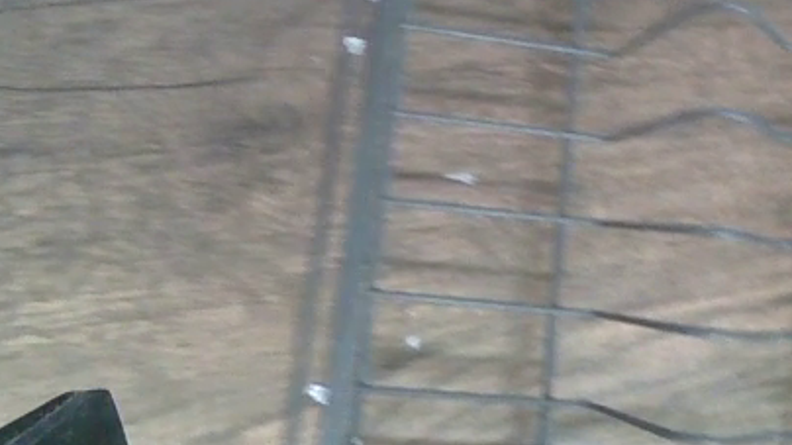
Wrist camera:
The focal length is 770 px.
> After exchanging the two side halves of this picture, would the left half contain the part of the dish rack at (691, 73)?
Yes.
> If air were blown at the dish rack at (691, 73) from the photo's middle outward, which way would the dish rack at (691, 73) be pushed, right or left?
Right.
